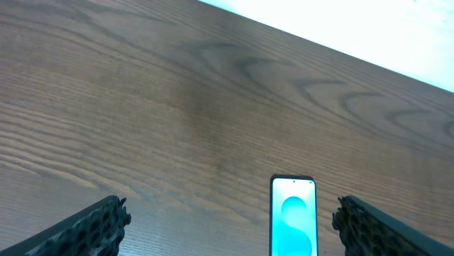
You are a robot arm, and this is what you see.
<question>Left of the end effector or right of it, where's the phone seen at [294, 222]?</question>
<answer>right</answer>
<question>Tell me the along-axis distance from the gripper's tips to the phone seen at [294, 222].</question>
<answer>roughly 0.18 meters</answer>
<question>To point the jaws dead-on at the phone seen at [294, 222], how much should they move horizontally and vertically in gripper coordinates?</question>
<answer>0.10 meters to the right and 0.21 meters down</answer>
